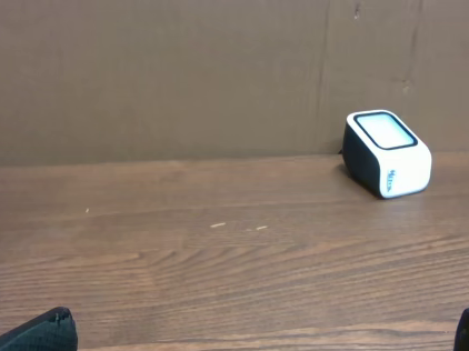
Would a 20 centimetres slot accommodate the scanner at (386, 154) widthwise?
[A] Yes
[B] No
[A]

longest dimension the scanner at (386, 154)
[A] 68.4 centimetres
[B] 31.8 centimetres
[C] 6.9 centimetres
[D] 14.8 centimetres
[D]

